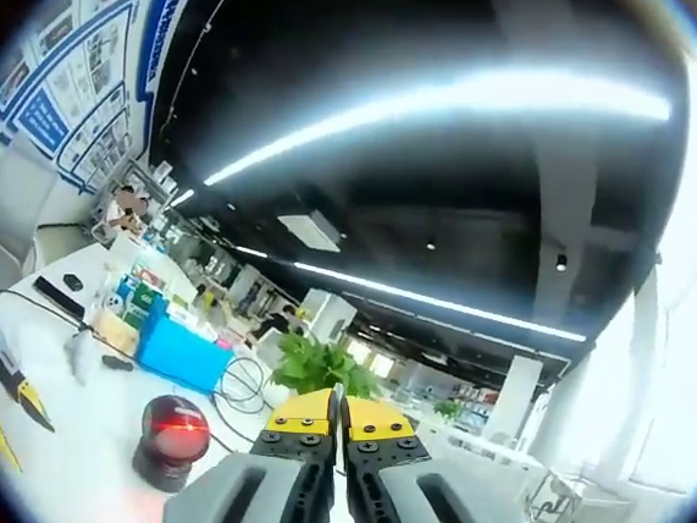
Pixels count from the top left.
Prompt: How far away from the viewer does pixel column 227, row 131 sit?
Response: Approximately 126.6 in.

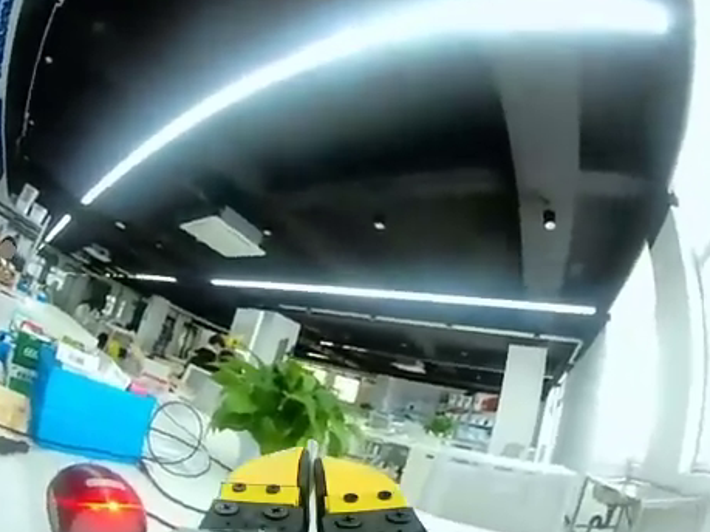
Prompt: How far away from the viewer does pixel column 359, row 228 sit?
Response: Approximately 133.3 in.

